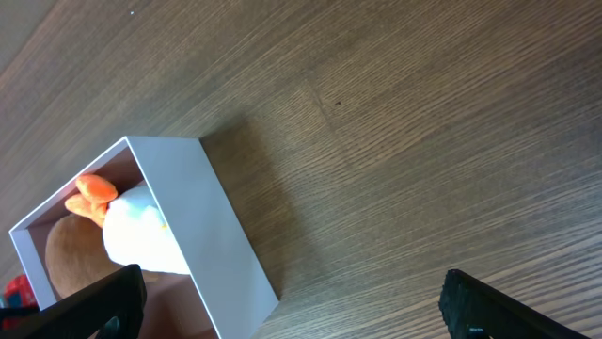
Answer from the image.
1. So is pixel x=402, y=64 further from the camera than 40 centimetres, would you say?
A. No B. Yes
A
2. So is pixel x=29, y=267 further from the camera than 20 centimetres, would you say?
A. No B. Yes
B
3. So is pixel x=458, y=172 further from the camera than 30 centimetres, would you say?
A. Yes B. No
B
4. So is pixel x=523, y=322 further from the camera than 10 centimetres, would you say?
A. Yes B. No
B
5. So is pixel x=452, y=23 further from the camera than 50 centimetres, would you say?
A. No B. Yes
A
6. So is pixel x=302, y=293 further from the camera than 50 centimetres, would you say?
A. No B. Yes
A
